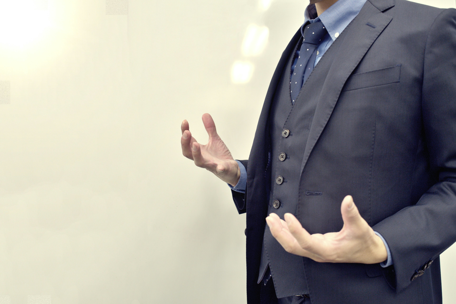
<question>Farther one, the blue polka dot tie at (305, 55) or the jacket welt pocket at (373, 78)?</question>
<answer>The blue polka dot tie</answer>
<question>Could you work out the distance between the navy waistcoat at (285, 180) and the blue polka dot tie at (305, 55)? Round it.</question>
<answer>~0.26 meters</answer>
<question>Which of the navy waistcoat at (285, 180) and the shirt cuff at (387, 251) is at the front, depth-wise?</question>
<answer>The shirt cuff</answer>
